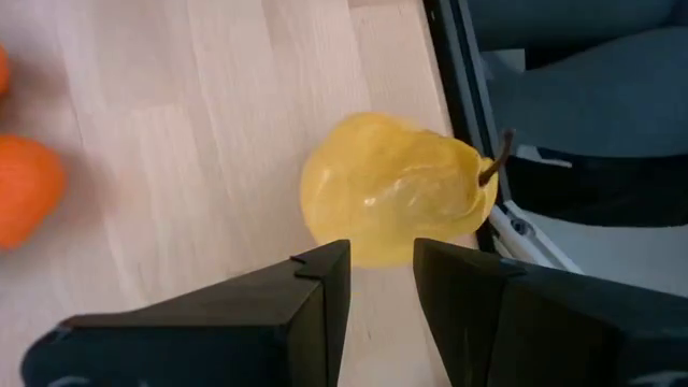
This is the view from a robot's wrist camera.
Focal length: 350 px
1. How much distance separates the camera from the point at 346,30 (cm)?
21.3 centimeters
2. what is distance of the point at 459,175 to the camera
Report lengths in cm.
12.9 centimeters
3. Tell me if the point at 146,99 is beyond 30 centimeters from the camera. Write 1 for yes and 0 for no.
0
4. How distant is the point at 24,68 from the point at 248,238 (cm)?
12.6 centimeters
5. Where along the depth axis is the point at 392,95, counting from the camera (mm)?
221 millimeters
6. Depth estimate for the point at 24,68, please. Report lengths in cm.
15.6 centimeters
